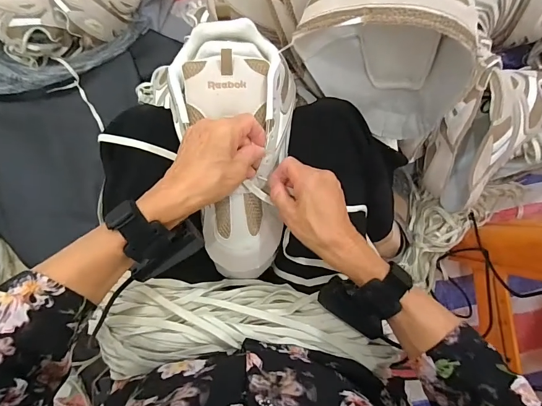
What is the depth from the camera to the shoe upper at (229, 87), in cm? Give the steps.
Edge pixels: (224, 21), (254, 278)
Real span across the line of sight ≈ 28.6 cm
Span in pixels = √((254 - 224)² + (278 - 21)²) = 259 px
Focal length ≈ 340 px
Depth = focal length · real span / span in pixels = 340 · 28.6 / 259 = 37.5 cm
